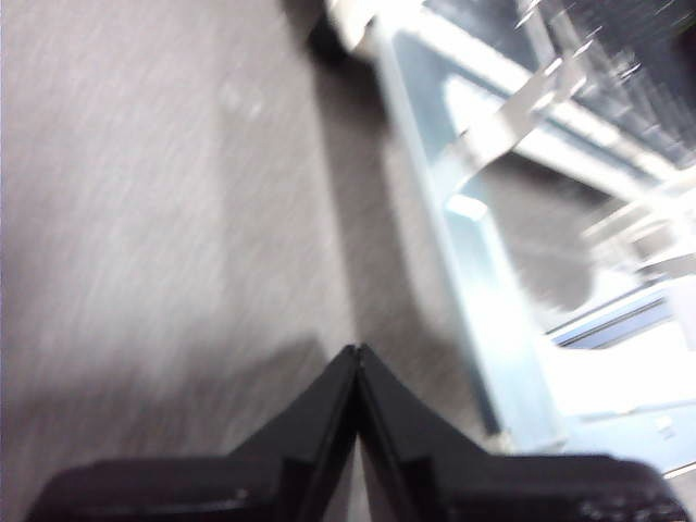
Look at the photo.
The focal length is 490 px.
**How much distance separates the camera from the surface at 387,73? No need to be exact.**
about 17 centimeters

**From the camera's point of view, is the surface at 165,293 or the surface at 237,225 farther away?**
the surface at 237,225

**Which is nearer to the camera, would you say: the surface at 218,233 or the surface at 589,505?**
the surface at 589,505

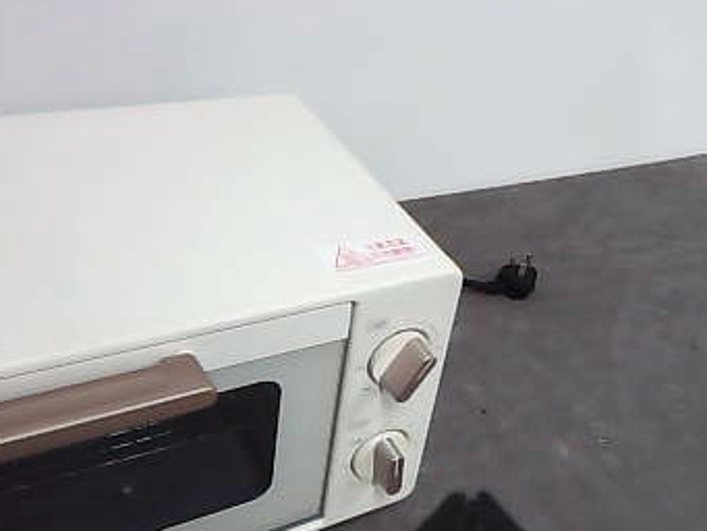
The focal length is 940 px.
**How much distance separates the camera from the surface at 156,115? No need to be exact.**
about 58 centimeters

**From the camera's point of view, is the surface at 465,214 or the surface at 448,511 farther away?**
the surface at 465,214

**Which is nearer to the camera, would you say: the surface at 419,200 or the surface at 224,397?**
the surface at 224,397

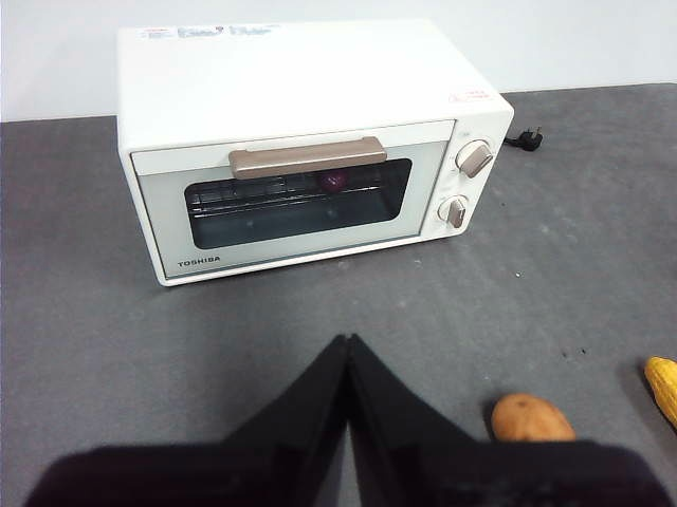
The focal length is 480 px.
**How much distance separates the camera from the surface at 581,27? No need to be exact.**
about 84 centimeters

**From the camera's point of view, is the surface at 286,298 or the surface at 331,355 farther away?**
the surface at 286,298

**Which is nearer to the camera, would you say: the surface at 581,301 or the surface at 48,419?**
the surface at 48,419

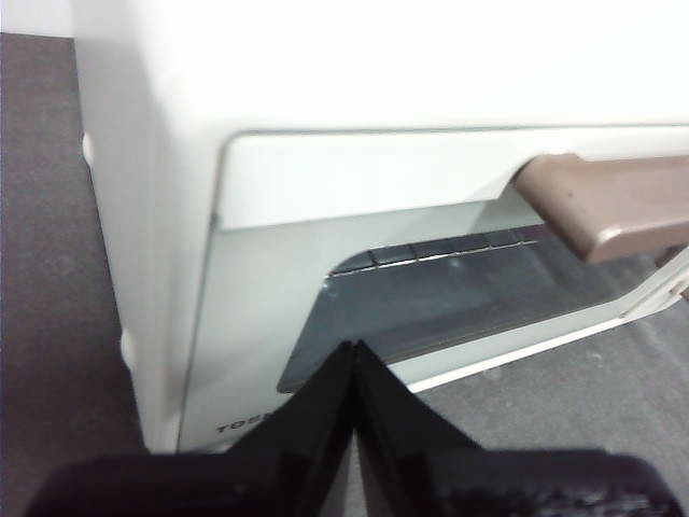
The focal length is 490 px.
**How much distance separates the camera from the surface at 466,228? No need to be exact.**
about 14 centimeters

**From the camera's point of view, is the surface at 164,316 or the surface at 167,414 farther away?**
the surface at 167,414

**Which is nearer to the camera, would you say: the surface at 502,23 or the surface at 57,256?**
the surface at 502,23

